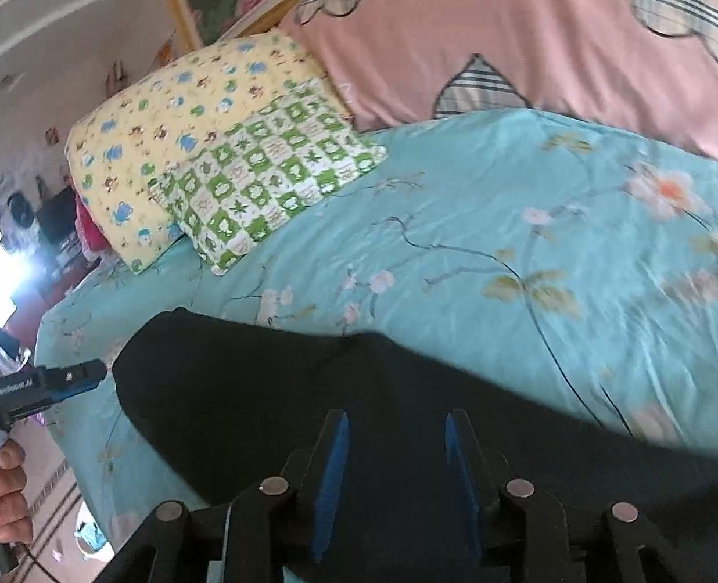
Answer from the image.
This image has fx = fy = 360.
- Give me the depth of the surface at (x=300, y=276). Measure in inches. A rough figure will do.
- I'd say 16 inches.
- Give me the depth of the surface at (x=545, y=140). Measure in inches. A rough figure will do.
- I'd say 16 inches.
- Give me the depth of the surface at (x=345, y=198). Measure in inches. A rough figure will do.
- I'd say 20 inches.
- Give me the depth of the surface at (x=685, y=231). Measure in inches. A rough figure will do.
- I'd say 9 inches.
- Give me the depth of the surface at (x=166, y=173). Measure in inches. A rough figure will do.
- I'd say 20 inches.
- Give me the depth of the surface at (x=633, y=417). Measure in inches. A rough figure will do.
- I'd say 6 inches.
